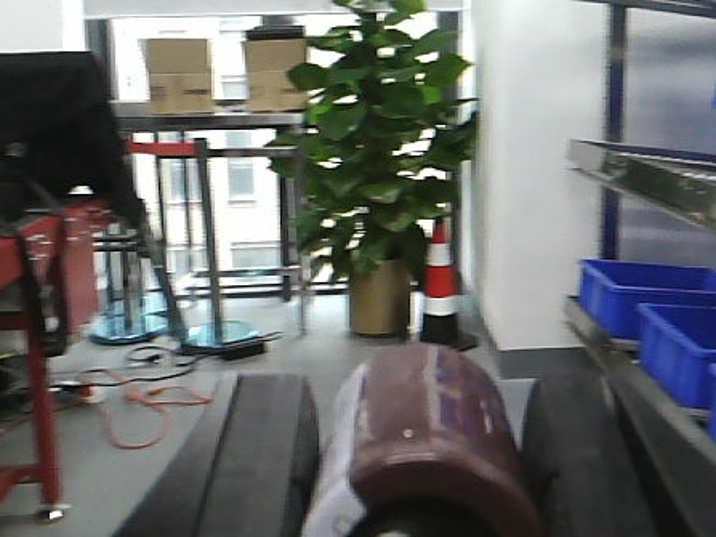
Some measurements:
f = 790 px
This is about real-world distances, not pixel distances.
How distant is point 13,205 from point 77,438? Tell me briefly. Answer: 0.77 meters or so.
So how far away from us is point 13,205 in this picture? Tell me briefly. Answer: 1.98 meters or so.
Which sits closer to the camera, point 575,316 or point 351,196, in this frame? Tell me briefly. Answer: That would be point 575,316.
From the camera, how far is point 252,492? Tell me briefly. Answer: Approximately 0.09 meters.
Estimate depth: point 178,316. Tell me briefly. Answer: Looks like 2.96 meters.
